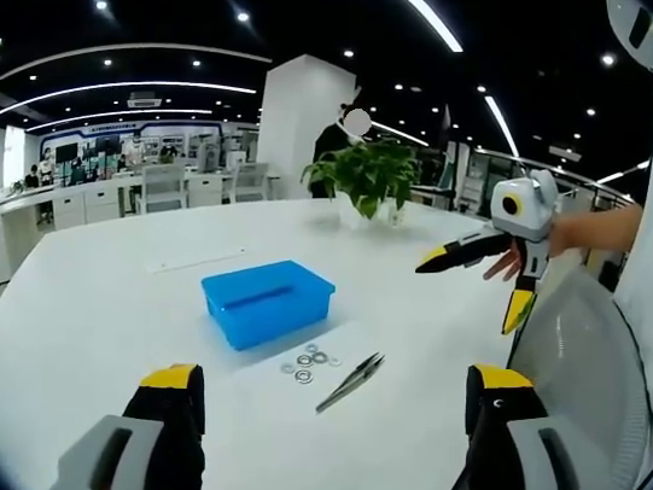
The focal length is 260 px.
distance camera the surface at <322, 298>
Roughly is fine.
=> Looks like 36 cm.
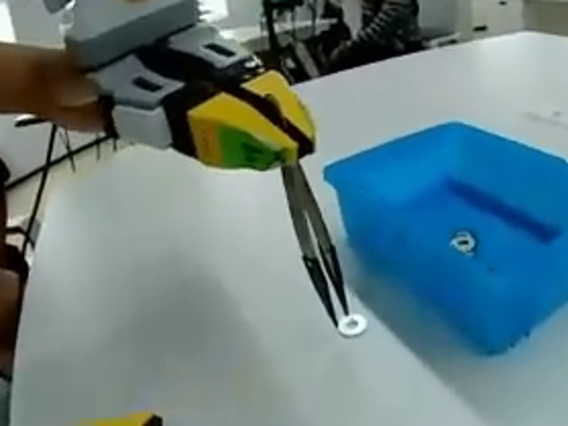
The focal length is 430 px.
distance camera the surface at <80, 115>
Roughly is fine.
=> Looks like 24 cm.
